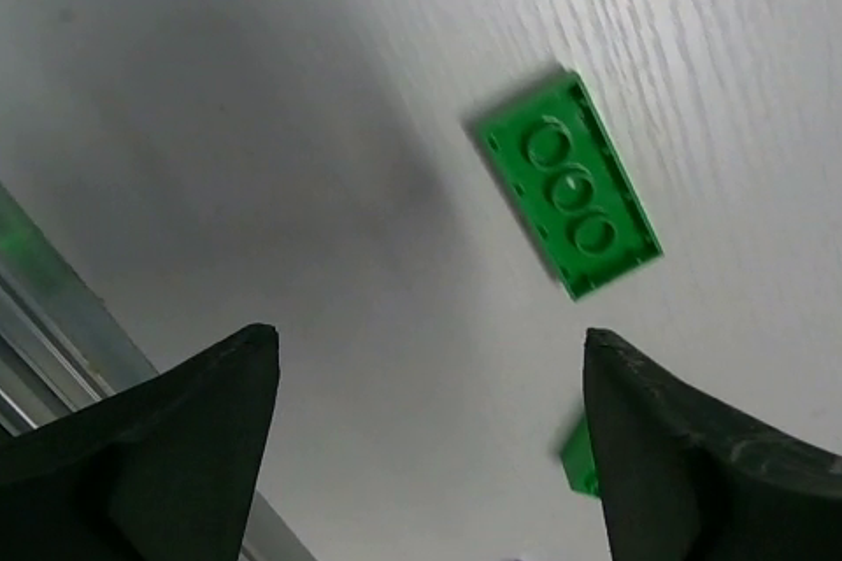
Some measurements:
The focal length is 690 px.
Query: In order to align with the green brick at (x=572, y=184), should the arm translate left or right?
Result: My answer: right.
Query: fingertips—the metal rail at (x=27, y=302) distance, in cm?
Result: 15.2 centimetres away.
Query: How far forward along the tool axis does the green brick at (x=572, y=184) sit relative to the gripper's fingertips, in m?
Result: I'd say 0.067 metres.
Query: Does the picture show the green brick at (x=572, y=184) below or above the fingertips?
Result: In the picture, the green brick at (x=572, y=184) is above the fingertips.
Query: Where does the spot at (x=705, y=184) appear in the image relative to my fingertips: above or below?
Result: The spot at (x=705, y=184) appears above the fingertips in the image.
